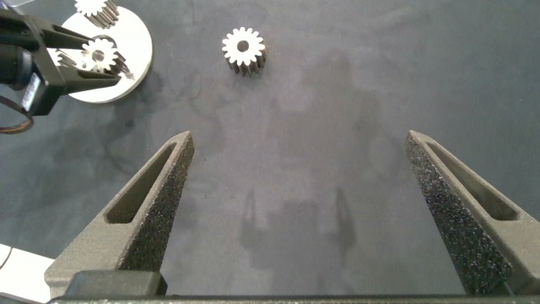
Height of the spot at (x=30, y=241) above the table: 0.0 cm.
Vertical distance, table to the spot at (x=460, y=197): 23.9 cm.
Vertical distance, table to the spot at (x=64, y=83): 10.3 cm.
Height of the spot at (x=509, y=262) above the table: 25.4 cm.
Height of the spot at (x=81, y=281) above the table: 26.7 cm.
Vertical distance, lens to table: 32.9 cm.
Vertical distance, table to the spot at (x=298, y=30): 0.0 cm.
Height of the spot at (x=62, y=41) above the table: 7.1 cm.
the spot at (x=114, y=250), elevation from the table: 26.0 cm.
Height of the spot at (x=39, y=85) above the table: 11.2 cm.
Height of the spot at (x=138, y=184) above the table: 24.1 cm.
